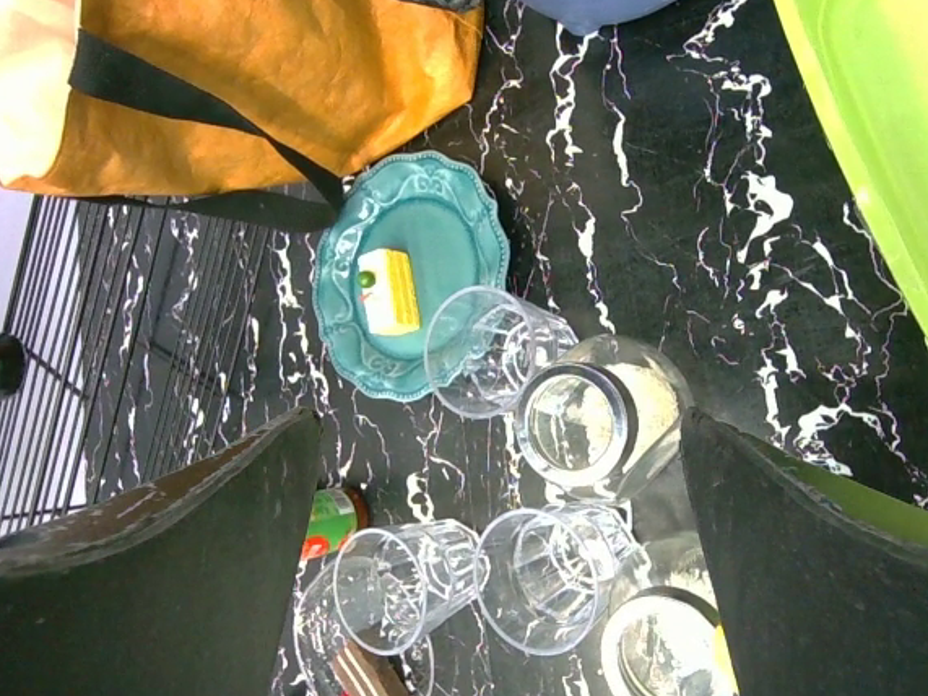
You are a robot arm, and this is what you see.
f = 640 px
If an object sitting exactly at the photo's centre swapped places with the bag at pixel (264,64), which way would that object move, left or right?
left
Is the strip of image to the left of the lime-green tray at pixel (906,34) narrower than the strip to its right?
no
